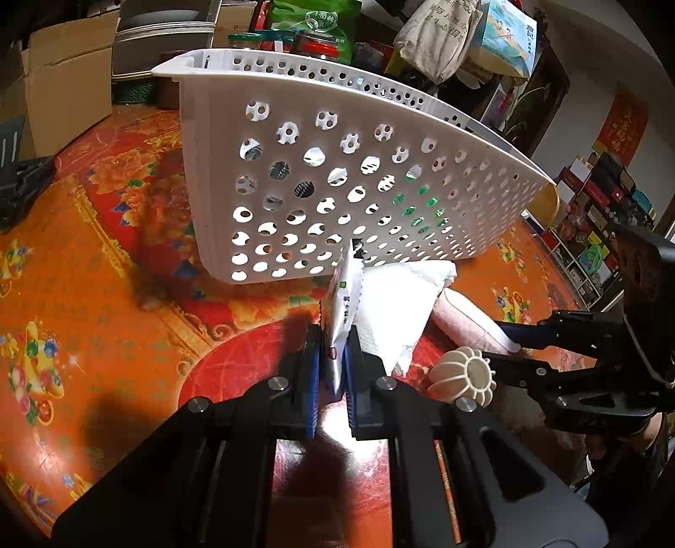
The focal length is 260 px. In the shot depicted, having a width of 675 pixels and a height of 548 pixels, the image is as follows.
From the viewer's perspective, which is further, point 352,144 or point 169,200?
point 169,200

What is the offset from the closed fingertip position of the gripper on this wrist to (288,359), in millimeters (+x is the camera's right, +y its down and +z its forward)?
(-16, 1, -35)

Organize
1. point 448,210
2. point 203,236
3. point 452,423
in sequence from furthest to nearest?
point 448,210, point 203,236, point 452,423

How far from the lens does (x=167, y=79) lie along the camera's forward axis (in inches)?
11.31

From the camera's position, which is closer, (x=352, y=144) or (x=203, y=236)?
(x=352, y=144)

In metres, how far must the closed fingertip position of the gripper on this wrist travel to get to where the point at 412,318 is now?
0.050

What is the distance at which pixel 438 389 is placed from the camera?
12.8cm

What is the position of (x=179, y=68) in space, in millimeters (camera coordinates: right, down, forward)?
(-46, -61, 52)

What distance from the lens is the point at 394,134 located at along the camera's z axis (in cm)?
8.7

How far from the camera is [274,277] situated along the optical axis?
0.490 ft

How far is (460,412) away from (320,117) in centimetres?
10.4

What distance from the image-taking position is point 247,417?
0.063m

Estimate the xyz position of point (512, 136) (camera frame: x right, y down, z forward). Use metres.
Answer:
(1.559, -1.117, 1.612)

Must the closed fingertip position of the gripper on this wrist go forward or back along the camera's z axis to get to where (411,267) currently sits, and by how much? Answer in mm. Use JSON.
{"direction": "forward", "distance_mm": 36}

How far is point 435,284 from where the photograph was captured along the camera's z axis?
0.166m

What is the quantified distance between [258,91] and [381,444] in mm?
165

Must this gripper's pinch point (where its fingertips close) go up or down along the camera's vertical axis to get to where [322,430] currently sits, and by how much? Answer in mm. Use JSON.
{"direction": "down", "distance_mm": 50}

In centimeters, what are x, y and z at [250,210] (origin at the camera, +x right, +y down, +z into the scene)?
(-3.3, -2.3, 10.2)

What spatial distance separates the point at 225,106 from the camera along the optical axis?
0.206ft

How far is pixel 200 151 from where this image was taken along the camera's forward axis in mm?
75

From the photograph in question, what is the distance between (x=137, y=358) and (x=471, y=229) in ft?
0.766

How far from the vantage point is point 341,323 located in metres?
0.101

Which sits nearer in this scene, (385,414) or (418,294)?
(385,414)

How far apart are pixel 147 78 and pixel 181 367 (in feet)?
1.768

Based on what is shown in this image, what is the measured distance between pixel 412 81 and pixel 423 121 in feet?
3.460

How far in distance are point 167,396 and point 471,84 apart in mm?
1185

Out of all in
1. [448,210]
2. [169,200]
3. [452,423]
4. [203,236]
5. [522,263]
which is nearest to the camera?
[452,423]
